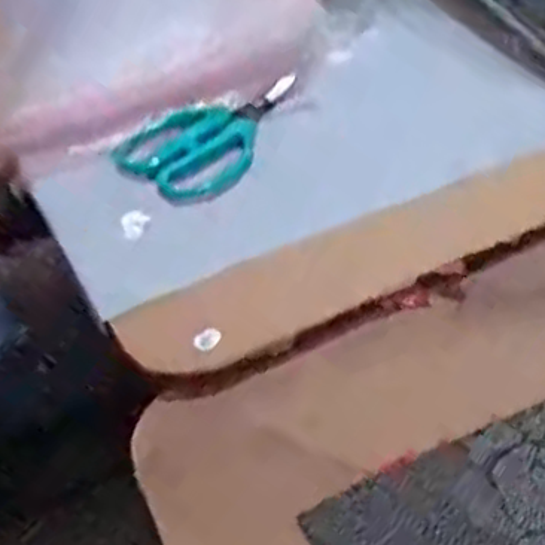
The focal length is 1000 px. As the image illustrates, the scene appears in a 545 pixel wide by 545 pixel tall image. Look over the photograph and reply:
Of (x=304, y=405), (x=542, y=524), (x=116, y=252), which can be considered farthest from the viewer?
(x=116, y=252)

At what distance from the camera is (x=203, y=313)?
22.15 inches

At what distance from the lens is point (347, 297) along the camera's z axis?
1.945ft

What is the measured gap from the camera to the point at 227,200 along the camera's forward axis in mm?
659

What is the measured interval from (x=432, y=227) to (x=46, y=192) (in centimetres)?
24.0

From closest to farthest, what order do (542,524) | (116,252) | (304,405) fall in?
(542,524) < (304,405) < (116,252)

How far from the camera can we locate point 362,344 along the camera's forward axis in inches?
21.76

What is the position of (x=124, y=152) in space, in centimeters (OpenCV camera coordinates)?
(-9.4, -7.7, 67.1)

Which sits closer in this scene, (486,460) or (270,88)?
(486,460)

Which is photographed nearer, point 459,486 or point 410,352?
point 459,486

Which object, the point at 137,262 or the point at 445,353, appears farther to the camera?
the point at 137,262

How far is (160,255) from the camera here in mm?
634

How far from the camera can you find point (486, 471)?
1.565 ft

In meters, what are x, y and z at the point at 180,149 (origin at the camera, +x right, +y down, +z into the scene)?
(-0.058, -0.079, 0.666)

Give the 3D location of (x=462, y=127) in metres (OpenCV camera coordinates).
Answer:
(0.146, -0.112, 0.765)

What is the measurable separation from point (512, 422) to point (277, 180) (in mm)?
261

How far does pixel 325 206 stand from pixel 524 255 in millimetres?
174

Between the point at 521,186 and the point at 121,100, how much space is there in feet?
0.986

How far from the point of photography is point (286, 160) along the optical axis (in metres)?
0.687

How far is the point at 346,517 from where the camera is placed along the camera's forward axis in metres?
0.466

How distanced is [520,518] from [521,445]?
0.042m

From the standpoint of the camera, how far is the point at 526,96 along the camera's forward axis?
77.4cm

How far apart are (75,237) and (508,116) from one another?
352 mm
